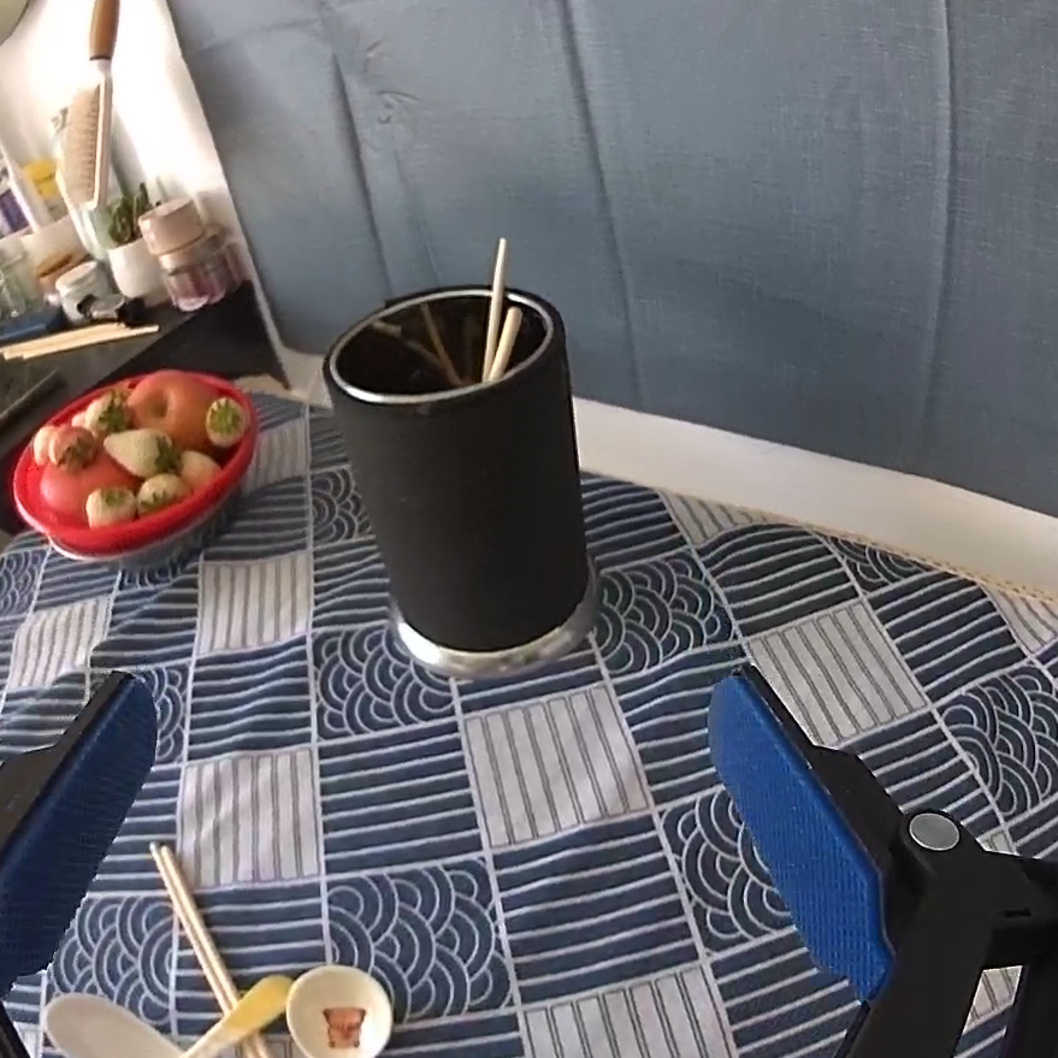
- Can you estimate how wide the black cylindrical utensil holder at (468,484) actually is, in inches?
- 3.8 in
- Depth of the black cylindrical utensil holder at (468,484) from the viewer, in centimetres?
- 30.0 cm
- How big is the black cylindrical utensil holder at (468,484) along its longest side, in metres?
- 0.187 m
